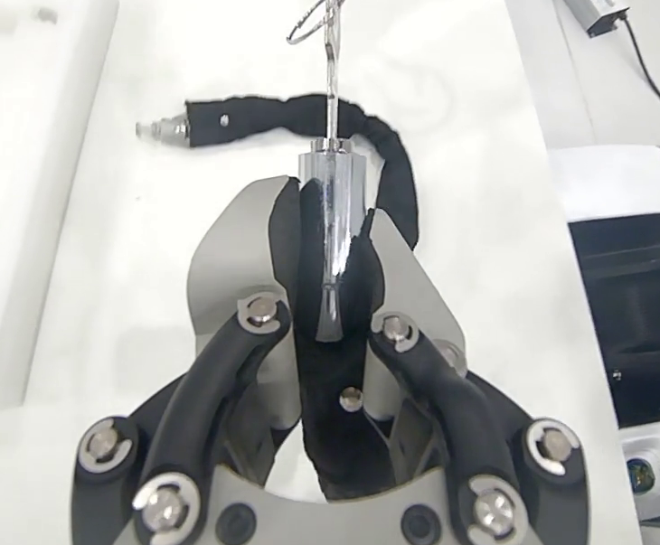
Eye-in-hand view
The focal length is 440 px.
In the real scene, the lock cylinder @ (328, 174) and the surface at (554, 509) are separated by 8.1 centimeters, point to point.
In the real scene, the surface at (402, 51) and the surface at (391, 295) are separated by 33.2 centimeters, point to point.
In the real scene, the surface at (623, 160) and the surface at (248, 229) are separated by 84.9 centimeters, point to point.
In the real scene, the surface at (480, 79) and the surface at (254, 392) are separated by 37.4 centimeters, point to point.
